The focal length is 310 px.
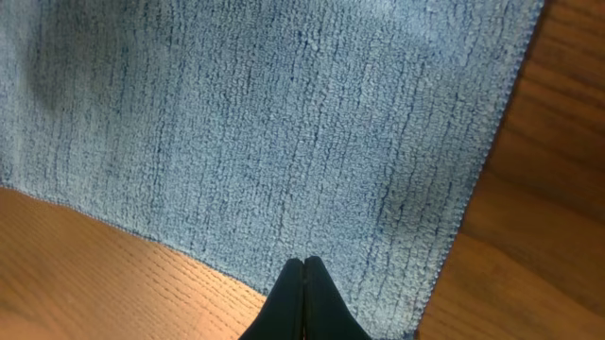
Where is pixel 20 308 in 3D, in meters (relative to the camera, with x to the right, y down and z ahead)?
(-0.202, 0.101, 0.220)

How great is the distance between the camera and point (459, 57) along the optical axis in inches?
4.62

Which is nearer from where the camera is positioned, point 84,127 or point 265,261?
point 265,261

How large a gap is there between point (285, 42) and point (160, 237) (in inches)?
4.87

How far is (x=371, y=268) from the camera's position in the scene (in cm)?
13.7

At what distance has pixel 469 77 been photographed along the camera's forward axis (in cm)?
11.7

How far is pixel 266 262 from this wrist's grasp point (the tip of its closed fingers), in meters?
0.060

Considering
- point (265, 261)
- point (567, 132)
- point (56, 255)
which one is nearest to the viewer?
point (567, 132)

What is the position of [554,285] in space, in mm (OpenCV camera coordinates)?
(98, 45, 117)

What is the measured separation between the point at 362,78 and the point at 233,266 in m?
0.111

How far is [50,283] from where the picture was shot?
207 mm

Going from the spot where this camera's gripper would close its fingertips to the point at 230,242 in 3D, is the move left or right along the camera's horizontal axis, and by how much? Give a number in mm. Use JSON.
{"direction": "left", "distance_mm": 35}

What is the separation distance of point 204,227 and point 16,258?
16.3cm

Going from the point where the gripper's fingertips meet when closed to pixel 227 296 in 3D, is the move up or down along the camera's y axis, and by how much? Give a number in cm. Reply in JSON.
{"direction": "down", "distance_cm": 3.4}

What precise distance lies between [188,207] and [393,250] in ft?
0.344

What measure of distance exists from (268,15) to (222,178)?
0.264ft

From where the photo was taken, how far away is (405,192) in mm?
129

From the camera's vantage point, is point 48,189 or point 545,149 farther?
point 48,189

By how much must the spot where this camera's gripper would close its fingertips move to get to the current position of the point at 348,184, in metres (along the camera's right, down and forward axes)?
(0.022, -0.028, 0.040)

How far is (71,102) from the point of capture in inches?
7.15

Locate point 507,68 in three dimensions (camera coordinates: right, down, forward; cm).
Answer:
(7.7, -3.7, 11.3)

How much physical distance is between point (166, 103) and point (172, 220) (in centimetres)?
6.3

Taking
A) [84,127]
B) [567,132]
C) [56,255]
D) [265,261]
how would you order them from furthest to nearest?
[56,255], [84,127], [265,261], [567,132]

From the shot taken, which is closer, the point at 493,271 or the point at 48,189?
the point at 493,271

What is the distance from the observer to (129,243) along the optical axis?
181 millimetres

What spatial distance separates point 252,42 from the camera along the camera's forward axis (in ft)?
0.467

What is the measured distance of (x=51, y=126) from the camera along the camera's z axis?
0.189 metres
